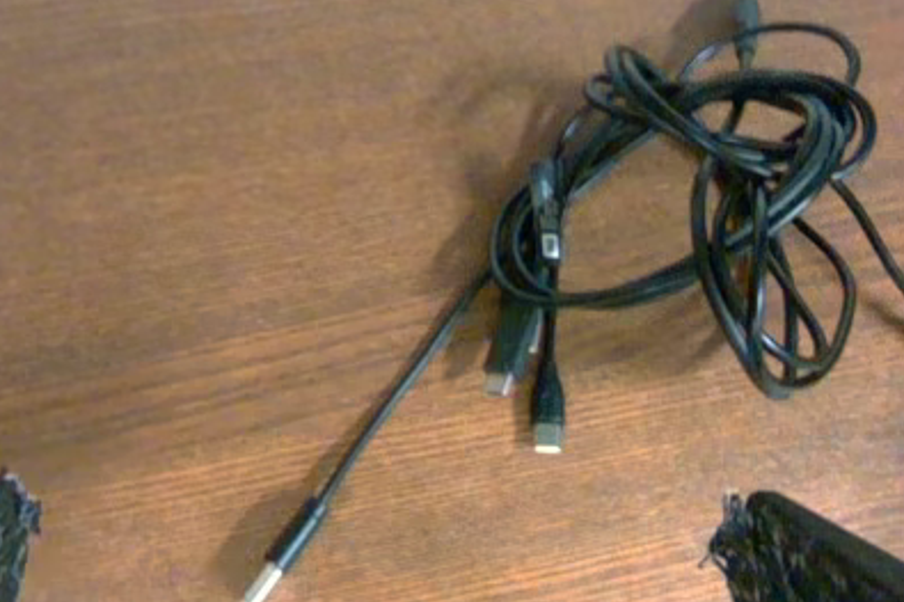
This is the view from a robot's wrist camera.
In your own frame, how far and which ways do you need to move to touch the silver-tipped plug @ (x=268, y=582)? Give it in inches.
1.3 left, 3.9 down, 3.0 forward
